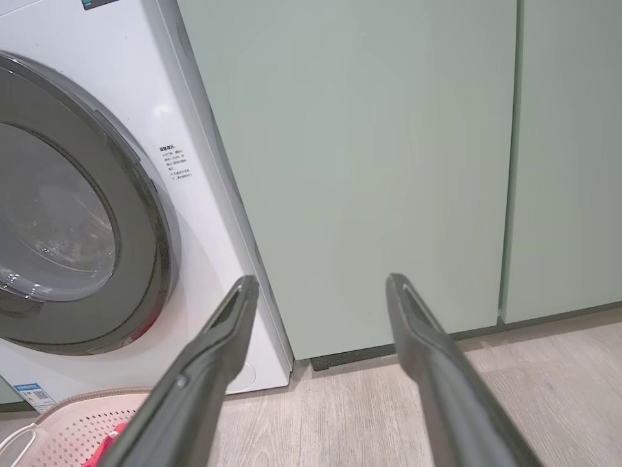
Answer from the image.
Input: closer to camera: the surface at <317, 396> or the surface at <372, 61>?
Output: the surface at <372, 61>
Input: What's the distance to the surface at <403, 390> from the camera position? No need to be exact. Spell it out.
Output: twenty-five inches
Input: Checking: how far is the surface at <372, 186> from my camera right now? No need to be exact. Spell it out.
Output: twenty inches
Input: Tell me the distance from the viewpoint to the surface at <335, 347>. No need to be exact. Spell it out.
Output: twenty-five inches
